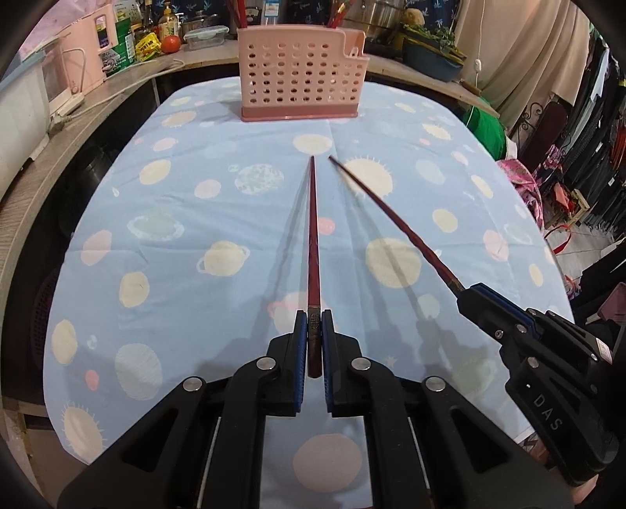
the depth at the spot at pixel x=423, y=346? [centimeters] 17 centimeters
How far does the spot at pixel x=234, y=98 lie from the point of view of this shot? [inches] 14 inches
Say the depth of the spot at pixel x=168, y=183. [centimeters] 23 centimeters
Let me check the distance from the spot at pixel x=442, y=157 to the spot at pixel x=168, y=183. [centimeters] 38 centimeters
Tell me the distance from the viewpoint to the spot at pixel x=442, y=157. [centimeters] 31 centimeters
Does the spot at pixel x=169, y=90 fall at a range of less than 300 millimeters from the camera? nope
